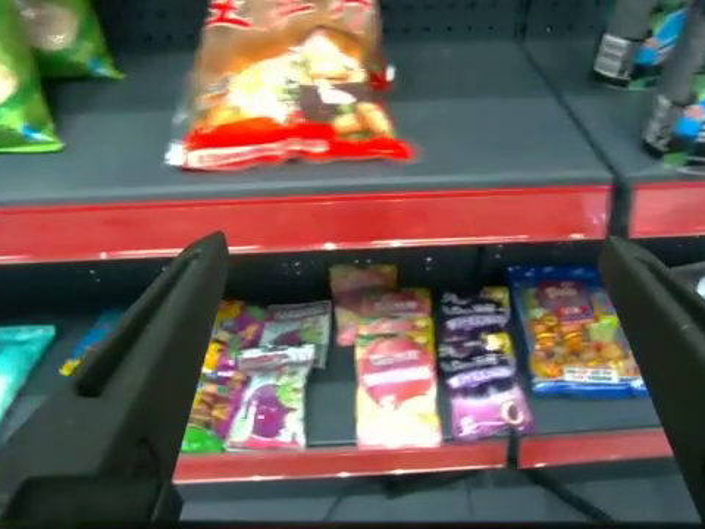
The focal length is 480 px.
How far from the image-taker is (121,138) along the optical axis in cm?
42.4

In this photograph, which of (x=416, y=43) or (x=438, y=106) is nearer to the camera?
(x=438, y=106)

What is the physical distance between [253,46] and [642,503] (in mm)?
1058

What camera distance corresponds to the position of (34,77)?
0.43m

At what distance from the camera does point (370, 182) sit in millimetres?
352

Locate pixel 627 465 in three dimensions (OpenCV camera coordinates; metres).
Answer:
(0.570, 0.416, 0.965)

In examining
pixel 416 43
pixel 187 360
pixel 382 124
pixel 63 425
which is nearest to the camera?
pixel 63 425

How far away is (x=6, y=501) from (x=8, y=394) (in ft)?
2.58

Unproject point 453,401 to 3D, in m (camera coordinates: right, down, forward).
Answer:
(0.138, 0.188, 0.653)

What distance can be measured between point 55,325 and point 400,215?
676mm

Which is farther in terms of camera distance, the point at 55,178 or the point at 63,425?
the point at 55,178

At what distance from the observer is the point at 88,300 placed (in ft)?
2.67

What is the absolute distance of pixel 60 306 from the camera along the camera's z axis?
813 mm

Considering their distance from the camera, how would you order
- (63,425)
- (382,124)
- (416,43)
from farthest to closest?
(416,43), (382,124), (63,425)

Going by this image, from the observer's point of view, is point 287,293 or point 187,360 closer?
point 187,360

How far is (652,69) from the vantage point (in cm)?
43.8

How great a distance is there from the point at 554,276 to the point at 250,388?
49.9 centimetres

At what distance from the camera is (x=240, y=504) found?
0.92 metres

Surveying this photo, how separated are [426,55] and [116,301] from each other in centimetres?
60.4

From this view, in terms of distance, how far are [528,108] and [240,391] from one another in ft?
1.67

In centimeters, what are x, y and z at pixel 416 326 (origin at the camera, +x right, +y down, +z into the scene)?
(9.6, 9.4, 72.1)

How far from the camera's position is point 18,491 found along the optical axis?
65 mm

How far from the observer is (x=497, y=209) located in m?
0.35
